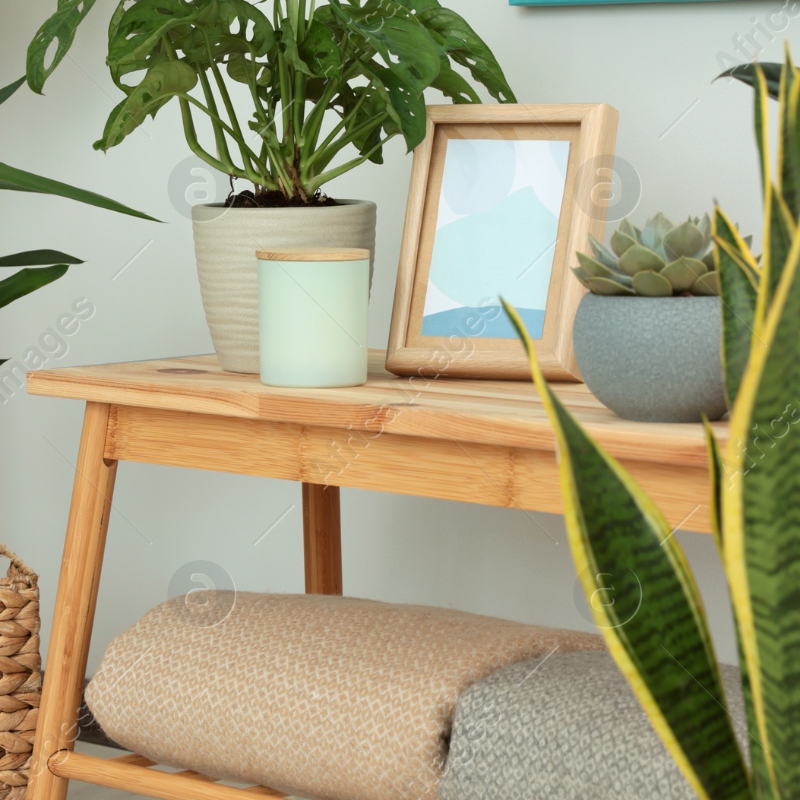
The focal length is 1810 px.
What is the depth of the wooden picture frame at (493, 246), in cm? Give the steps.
Opposite edges: (501, 104), (501, 378)
Physical size ≈ 24.0 cm
Size in the image = 378 − 104 = 274 px
Depth = focal length × physical size ÷ size in the image = 1810 × 24.0 ÷ 274 = 158.5 cm
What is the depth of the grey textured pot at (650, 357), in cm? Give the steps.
Opposite edges: (574, 355), (720, 355)
Physical size ≈ 10.2 cm
Size in the image = 720 − 574 = 146 px
Depth = focal length × physical size ÷ size in the image = 1810 × 10.2 ÷ 146 = 126.5 cm
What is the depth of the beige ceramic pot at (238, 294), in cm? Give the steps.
Opposite edges: (196, 259), (374, 259)
Physical size ≈ 15.9 cm
Size in the image = 374 − 196 = 178 px
Depth = focal length × physical size ÷ size in the image = 1810 × 15.9 ÷ 178 = 161.7 cm
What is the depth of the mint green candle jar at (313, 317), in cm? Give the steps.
Opposite edges: (313, 249), (313, 386)
Physical size ≈ 11.2 cm
Size in the image = 386 − 249 = 137 px
Depth = focal length × physical size ÷ size in the image = 1810 × 11.2 ÷ 137 = 148.0 cm
